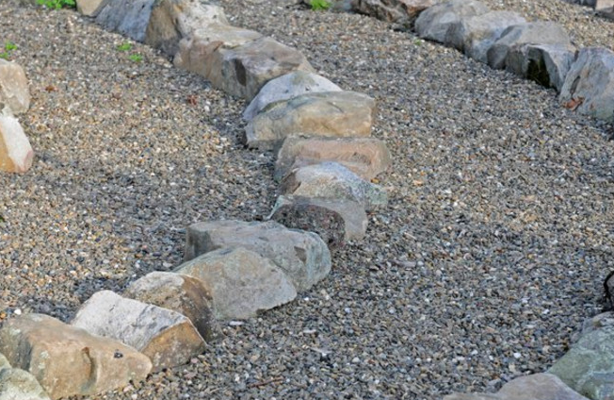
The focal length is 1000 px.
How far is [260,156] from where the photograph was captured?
6.84 meters

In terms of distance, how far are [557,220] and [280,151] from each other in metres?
1.84

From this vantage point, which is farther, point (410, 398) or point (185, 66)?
point (185, 66)

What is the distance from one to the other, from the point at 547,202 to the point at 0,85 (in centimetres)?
397

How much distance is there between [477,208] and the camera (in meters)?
6.13

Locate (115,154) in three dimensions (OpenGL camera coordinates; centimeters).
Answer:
(-130, 31, -678)

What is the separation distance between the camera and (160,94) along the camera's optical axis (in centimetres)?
774

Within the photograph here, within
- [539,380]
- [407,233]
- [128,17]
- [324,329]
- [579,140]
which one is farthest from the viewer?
[128,17]

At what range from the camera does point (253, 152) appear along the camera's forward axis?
6910 mm

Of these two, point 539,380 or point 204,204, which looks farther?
point 204,204

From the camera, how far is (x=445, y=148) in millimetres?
6908

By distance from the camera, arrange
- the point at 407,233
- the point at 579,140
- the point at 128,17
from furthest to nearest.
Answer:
1. the point at 128,17
2. the point at 579,140
3. the point at 407,233

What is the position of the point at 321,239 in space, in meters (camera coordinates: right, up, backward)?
(0.08, -0.21, -5.43)

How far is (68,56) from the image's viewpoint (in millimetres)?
8440

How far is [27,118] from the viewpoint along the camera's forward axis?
7.31m

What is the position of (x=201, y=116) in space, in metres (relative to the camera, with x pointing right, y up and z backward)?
(-0.79, 0.62, -7.44)

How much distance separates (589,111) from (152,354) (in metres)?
4.27

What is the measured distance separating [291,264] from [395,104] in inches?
107

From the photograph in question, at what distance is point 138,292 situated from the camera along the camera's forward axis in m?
4.74

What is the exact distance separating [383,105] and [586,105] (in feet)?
4.95

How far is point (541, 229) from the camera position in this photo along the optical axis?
586cm

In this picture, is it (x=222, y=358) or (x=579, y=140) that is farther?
(x=579, y=140)

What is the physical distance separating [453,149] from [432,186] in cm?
58
